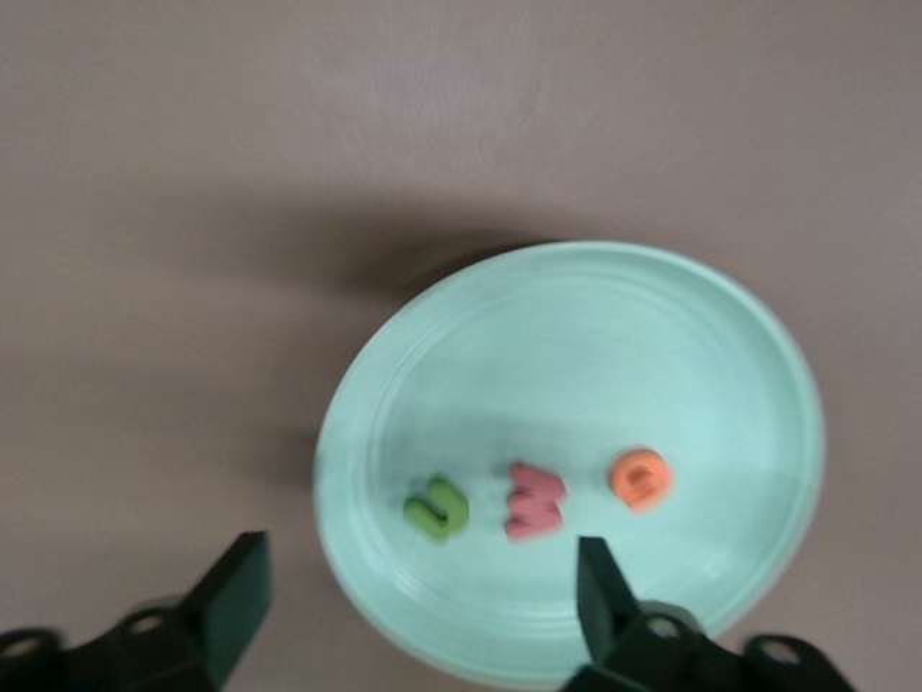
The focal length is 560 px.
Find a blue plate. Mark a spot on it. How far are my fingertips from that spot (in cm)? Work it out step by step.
Where the fingertips would meet: at (427, 551), depth ≈ 16.4 cm
Blue plate: at (558, 356), depth ≈ 22.4 cm
Forward = object depth - fingertip depth = 22.4 - 16.4 = 6.0 cm
Right of the fingertips ≈ 4.8 cm
Down from the fingertips ≈ -5.6 cm
Straight-line distance = √(forward² + right² + down²) = √(6.0² + 4.8² + (-5.6)²) = 9.5 cm
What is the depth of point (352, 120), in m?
0.199
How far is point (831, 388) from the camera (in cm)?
23.8
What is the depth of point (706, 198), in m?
0.212
